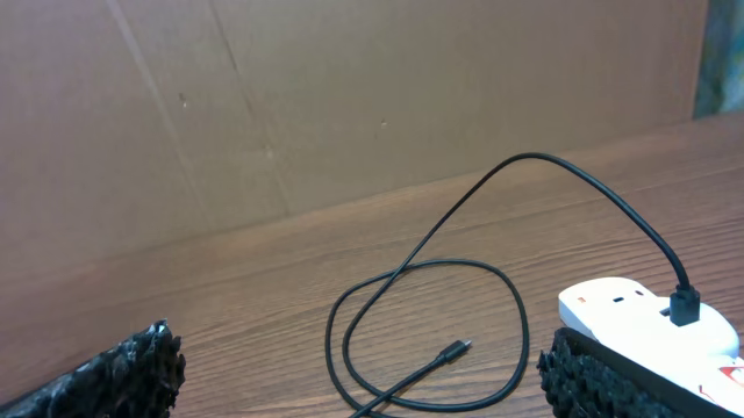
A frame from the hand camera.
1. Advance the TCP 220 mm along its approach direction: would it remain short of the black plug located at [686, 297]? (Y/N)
N.
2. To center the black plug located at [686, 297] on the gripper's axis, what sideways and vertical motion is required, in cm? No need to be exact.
It's 17 cm to the right and 6 cm down in the gripper's frame.
